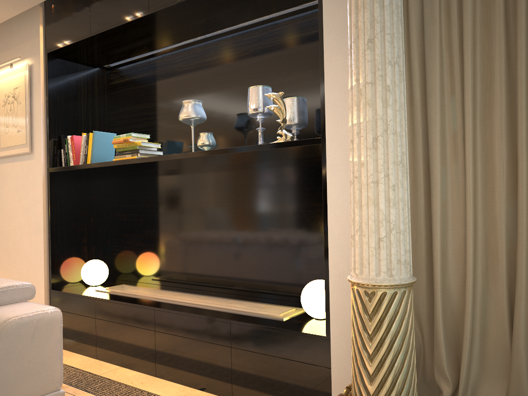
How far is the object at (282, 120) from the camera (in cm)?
250.0
